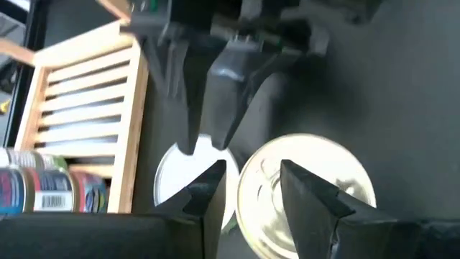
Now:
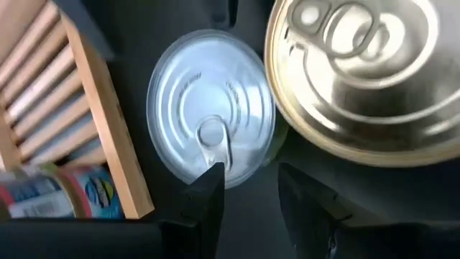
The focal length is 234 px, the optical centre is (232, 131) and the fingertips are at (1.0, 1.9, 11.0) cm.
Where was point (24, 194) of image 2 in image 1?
[48, 185]
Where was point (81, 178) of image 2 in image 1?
[87, 186]
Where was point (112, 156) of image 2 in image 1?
[118, 173]
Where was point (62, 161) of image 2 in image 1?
[72, 160]
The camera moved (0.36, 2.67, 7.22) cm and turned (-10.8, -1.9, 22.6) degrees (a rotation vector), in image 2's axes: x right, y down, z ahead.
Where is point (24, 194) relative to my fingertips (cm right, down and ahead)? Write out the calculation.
Match in image 1: (48, 185)
Lens distortion: small
Without the rotation = (48, 185) rotated by (10.8, 1.9, -22.6) degrees = (93, 200)
Shift in x = 93 - 24 = 69 px
Pixels from centre = 93 - 232 = -139 px
Depth = (focal length * move right - pixels from centre * move ahead) / shift = (234 * 0.36 - (-139) * 7.22) / 69 = (84.24 - (-1003.58)) / 69 = 1087.82 / 69 = 15.8 cm
Right of the camera: about -14.2 cm
Down from the camera: about 4.3 cm
Offset = (right, down, depth) - fingertips = (-14.2, 4.3, 15.8) - (1.0, 1.9, 11.0) = (-15.2, 2.4, 4.8) cm
Would the fingertips close on that exact spot? no
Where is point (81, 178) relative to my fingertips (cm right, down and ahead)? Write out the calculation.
Match in image 1: (87, 186)
Lens distortion: small
Without the rotation = (87, 186) rotated by (10.8, 1.9, -22.6) degrees = (125, 188)
Shift in x = 125 - 81 = 44 px
Pixels from centre = 125 - 232 = -107 px
Depth = (focal length * move right - pixels from centre * move ahead) / shift = (234 * 0.36 - (-107) * 7.22) / 44 = (84.24 - (-772.54)) / 44 = 856.78 / 44 = 19.5 cm
Right of the camera = (x - centre x) * depth / focal length = (81 - 232) * 19.5 / 234 = -12.6 cm
Down from the camera = (y - centre y) * depth / focal length = (178 - 131) * 19.5 / 234 = 3.9 cm
Offset = (right, down, depth) - fingertips = (-12.6, 3.9, 19.5) - (1.0, 1.9, 11.0) = (-13.6, 2.0, 8.5) cm
Would the fingertips close on that exact spot? no
